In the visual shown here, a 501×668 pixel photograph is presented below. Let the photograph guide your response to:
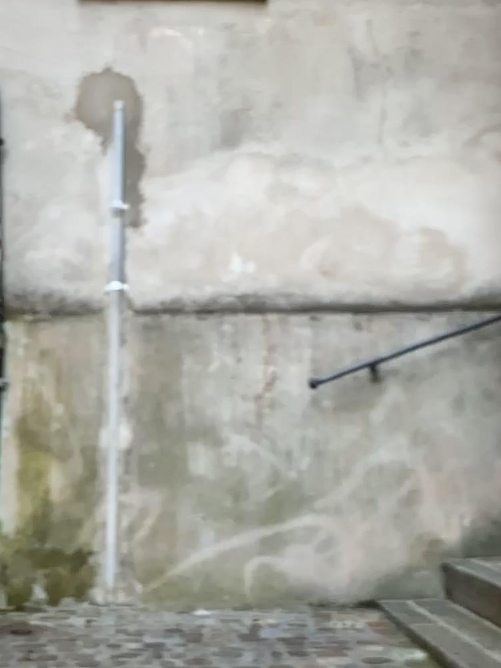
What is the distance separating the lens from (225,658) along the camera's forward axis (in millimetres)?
3573

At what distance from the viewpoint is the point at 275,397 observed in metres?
4.83

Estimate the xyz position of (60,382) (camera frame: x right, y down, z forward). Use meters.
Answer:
(-0.85, 0.22, 4.84)

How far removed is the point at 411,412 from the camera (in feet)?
15.9

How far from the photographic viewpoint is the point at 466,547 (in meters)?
4.64

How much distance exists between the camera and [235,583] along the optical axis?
15.2 feet

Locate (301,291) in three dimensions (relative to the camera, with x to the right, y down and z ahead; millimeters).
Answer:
(232, -192, 4947)

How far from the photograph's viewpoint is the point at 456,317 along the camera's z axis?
4932mm

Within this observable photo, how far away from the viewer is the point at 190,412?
482 centimetres

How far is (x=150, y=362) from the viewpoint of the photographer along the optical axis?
4.86 metres

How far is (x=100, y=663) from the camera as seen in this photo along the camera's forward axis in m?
3.51

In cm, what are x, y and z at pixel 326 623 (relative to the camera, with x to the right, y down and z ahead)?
(29, 111, 412)
